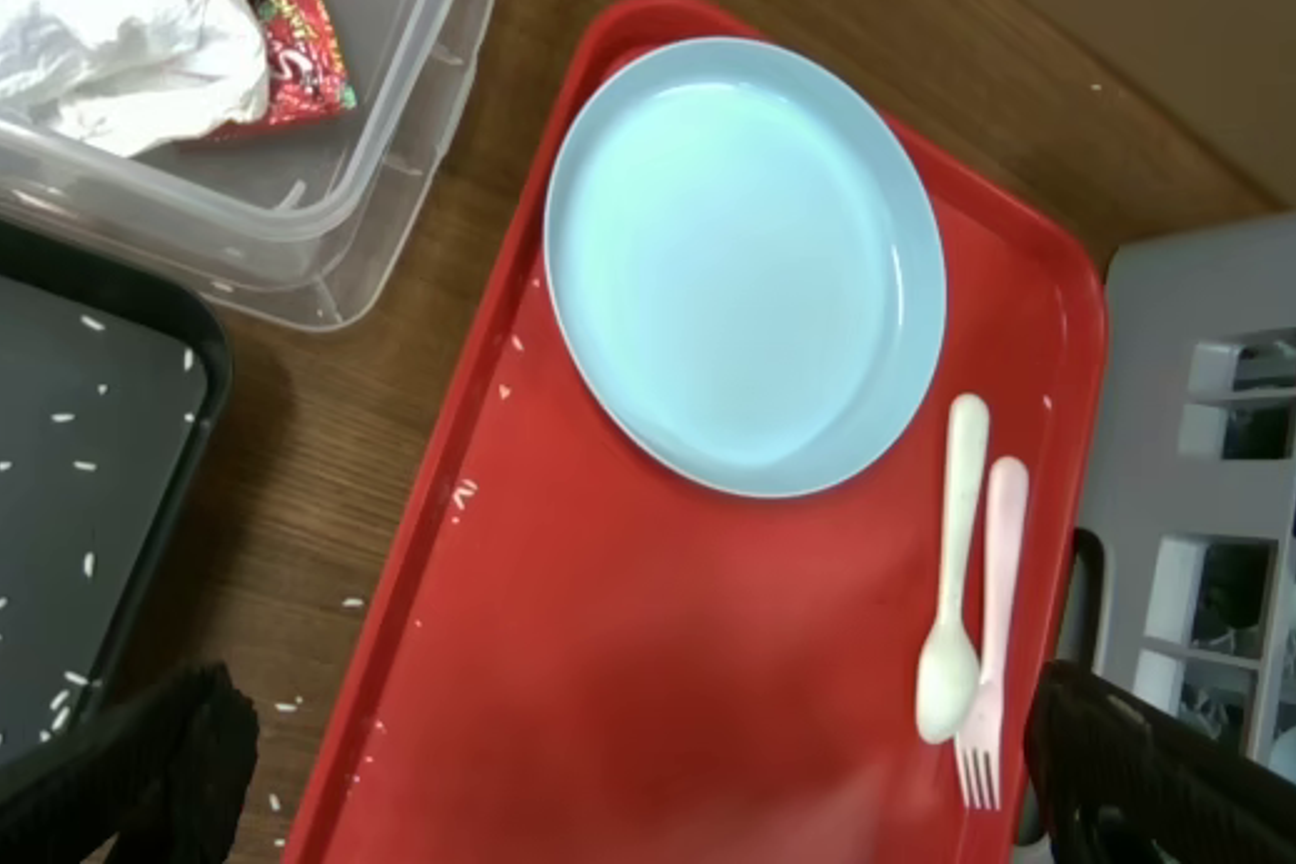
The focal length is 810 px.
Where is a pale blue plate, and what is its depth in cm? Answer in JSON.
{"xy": [745, 263], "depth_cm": 34.1}
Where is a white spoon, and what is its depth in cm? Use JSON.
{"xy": [957, 593], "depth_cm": 36.9}
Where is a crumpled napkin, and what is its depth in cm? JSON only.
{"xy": [68, 53], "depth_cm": 22.8}
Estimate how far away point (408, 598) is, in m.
0.276
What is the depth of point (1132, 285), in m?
0.420
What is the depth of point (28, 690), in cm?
23.4
